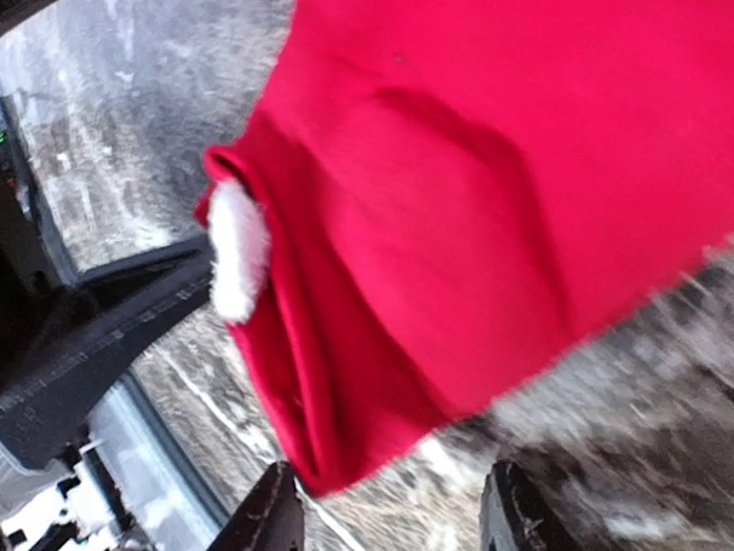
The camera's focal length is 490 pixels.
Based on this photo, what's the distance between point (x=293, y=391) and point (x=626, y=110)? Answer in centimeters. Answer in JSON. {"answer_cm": 7.4}
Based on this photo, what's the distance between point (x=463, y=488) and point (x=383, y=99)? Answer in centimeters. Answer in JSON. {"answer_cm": 8.0}
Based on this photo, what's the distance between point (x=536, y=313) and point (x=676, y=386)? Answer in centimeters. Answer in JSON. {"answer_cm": 2.4}
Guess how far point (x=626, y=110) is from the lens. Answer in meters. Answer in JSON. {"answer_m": 0.050}
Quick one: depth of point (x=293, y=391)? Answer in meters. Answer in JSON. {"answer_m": 0.091}
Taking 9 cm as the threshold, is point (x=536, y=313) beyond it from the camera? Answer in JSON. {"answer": false}
